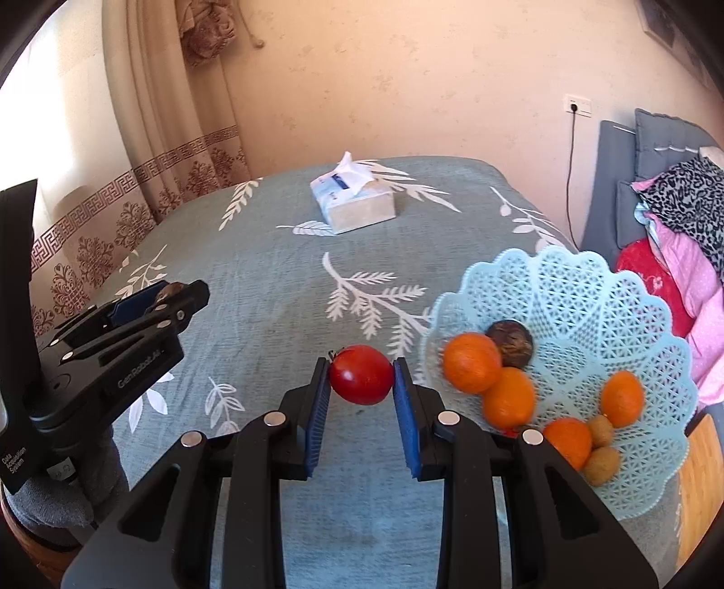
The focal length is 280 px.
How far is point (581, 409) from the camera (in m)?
0.144
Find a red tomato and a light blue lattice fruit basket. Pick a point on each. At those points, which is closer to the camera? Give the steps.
Red tomato: at (360, 373), depth ≈ 10.9 cm
Light blue lattice fruit basket: at (594, 321), depth ≈ 17.7 cm
Depths: 10.9 < 17.7
Closer: red tomato
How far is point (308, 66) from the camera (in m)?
0.806
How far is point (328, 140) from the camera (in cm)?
101.7
